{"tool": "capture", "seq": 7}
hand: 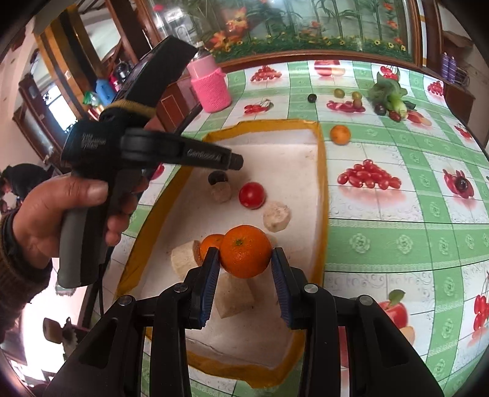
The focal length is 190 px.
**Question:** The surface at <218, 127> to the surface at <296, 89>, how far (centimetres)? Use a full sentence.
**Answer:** The Euclidean distance from the surface at <218, 127> to the surface at <296, 89> measures 23.8 centimetres.

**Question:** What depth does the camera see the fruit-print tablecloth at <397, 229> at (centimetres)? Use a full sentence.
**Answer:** The distance from the camera to the fruit-print tablecloth at <397, 229> is 15.5 centimetres.

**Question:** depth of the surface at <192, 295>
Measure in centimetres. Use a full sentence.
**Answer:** From the viewpoint of this photo, the surface at <192, 295> is 7.3 centimetres away.

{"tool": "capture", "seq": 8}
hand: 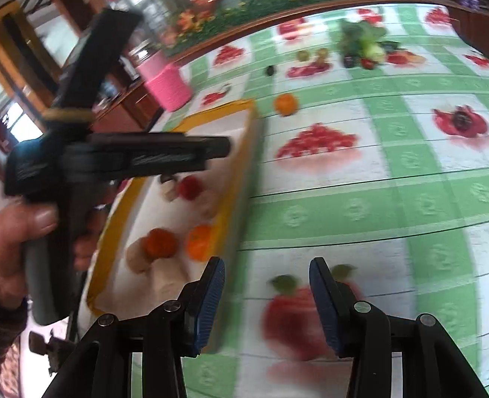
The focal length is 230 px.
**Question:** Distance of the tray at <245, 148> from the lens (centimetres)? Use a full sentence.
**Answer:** In camera coordinates, the tray at <245, 148> has a depth of 23.5 centimetres.

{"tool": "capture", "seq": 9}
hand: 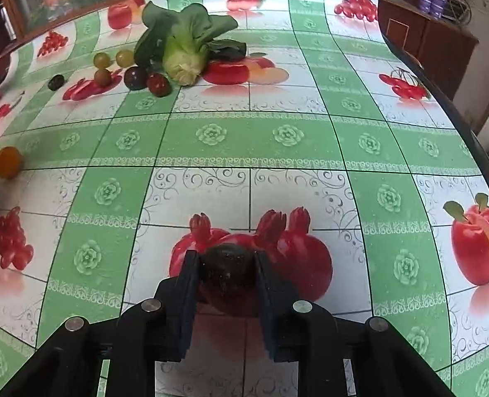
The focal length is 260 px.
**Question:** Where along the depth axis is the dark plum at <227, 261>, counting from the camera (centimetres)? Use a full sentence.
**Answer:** The dark plum at <227, 261> has a depth from the camera of 10.9 centimetres.

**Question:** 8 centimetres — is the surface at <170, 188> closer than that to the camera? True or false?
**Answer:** False.

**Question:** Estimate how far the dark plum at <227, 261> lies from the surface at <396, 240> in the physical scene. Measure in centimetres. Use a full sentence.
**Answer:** As the crow flies, the surface at <396, 240> to the dark plum at <227, 261> is 10.6 centimetres.

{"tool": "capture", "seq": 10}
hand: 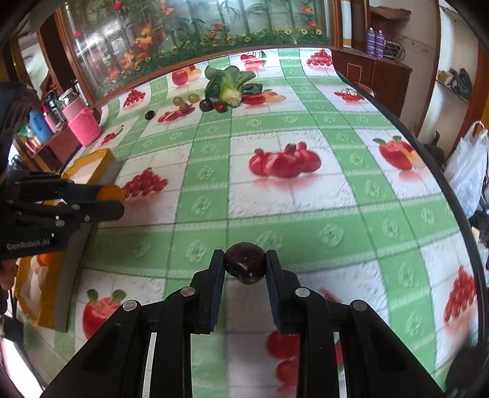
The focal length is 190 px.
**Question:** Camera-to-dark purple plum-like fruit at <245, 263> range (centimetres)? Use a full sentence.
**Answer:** Measured from the camera, the dark purple plum-like fruit at <245, 263> is 10.6 centimetres away.

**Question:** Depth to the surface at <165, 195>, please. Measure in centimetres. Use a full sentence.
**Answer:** Judging by eye, the surface at <165, 195> is 22.1 centimetres from the camera.

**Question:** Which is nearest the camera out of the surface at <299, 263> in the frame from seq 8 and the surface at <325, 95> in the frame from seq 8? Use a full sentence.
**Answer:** Between the surface at <299, 263> in the frame from seq 8 and the surface at <325, 95> in the frame from seq 8, the one more in the foreground is the surface at <299, 263> in the frame from seq 8.

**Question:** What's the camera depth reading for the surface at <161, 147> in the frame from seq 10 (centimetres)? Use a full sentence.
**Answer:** The camera is separated from the surface at <161, 147> in the frame from seq 10 by 29.1 centimetres.

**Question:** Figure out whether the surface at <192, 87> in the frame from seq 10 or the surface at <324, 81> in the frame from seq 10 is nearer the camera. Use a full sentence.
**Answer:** The nearer to the camera, of the surface at <324, 81> in the frame from seq 10 and the surface at <192, 87> in the frame from seq 10, is the surface at <324, 81> in the frame from seq 10.

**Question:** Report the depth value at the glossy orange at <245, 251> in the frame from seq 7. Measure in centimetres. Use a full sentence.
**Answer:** The glossy orange at <245, 251> in the frame from seq 7 has a depth from the camera of 10.9 centimetres.

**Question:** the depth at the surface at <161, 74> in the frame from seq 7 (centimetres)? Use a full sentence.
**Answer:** The distance between the lens and the surface at <161, 74> in the frame from seq 7 is 9.4 centimetres.

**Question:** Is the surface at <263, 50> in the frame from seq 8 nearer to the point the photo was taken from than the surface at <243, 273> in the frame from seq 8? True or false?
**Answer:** False.

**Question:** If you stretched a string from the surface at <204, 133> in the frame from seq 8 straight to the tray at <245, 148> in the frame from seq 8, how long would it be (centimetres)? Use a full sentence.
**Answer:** As the crow flies, the surface at <204, 133> in the frame from seq 8 to the tray at <245, 148> in the frame from seq 8 is 13.8 centimetres.

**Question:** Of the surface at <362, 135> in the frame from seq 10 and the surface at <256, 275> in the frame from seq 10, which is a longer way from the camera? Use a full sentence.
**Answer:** Depth comparison of the surface at <362, 135> in the frame from seq 10 and the surface at <256, 275> in the frame from seq 10: the farther is the surface at <362, 135> in the frame from seq 10.

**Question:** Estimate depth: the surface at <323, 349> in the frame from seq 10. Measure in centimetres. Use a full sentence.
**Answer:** The surface at <323, 349> in the frame from seq 10 appears at a camera distance of 4.1 centimetres.

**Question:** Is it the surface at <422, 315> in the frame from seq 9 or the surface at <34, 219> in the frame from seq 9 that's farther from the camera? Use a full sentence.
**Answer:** Of the surface at <422, 315> in the frame from seq 9 and the surface at <34, 219> in the frame from seq 9, the camera is farther from the surface at <34, 219> in the frame from seq 9.

